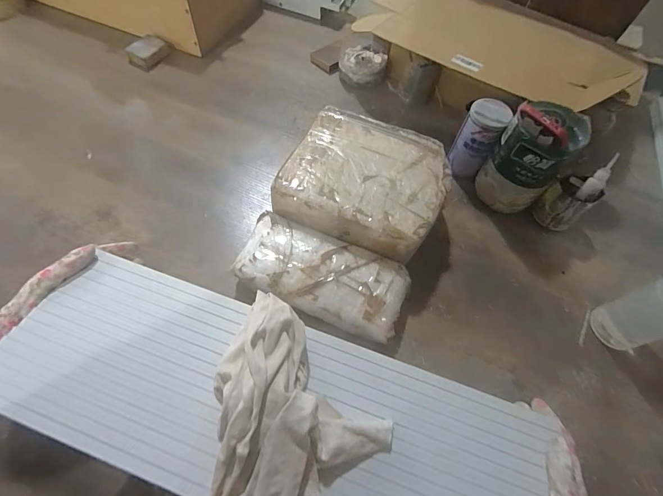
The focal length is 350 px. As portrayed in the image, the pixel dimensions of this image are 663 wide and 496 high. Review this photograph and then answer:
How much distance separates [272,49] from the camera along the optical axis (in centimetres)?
79.9

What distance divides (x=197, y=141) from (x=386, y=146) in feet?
1.165

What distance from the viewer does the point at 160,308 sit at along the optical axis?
0.395 meters

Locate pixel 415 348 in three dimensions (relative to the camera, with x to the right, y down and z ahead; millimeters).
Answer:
(114, 137, 470)

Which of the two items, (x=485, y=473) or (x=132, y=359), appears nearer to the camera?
(x=485, y=473)

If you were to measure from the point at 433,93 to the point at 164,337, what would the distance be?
652mm

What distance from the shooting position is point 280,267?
46.3cm

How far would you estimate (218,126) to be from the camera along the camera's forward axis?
2.177 ft

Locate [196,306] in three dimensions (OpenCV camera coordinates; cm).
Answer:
(-15.4, 6.7, 39.7)

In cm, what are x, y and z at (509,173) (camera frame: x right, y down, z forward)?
(27.2, -11.3, 52.6)

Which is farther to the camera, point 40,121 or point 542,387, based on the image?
point 40,121

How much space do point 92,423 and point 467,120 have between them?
63.2 cm

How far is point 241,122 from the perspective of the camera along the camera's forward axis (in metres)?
0.673

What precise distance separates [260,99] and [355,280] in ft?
1.535

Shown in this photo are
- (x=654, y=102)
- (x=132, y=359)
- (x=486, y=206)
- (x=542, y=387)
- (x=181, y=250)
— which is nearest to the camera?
(x=132, y=359)

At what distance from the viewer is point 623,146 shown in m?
0.715

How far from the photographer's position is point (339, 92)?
733mm

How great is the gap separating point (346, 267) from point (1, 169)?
62.6 cm

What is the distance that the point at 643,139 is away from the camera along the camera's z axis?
27.70 inches

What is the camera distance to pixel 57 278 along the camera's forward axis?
15.45 inches

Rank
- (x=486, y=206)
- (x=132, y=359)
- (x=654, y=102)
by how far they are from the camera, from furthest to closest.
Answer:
(x=654, y=102), (x=486, y=206), (x=132, y=359)

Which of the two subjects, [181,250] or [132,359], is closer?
[132,359]

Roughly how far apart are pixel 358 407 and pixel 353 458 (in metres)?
0.046
